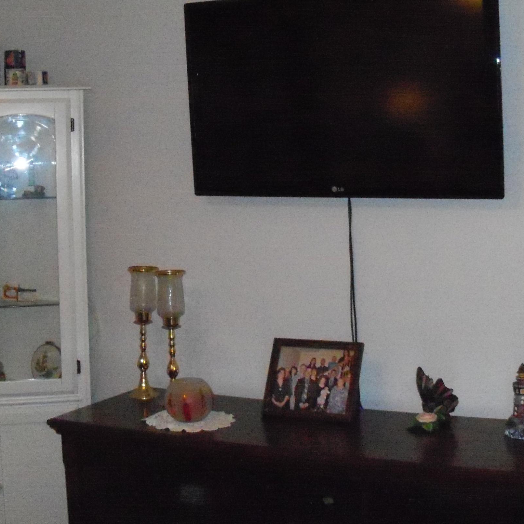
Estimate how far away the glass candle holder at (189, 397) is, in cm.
293.0
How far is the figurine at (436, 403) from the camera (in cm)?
278.5
